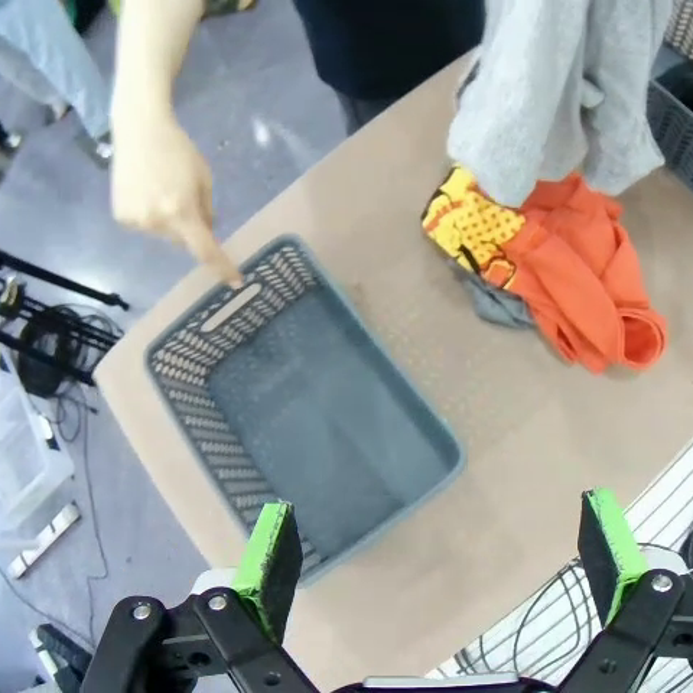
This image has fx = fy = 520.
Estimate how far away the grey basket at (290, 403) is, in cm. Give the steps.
True size ≈ 32.2 cm
Edges: (205, 299), (385, 528)
Apparent size = √((385 − 205)² + (528 − 299)²) = 291 px
Depth = focal length × true size ÷ apparent size = 520 × 32.2 ÷ 291 = 57.5 cm
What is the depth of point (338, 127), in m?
1.74
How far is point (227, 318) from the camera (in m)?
0.57
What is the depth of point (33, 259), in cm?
181.6
